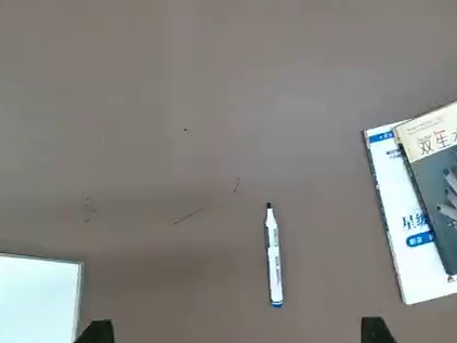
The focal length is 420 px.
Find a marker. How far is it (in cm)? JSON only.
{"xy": [271, 225], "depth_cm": 54.5}
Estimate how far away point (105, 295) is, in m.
0.548
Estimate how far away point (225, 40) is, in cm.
54.1
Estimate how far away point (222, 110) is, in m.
0.544
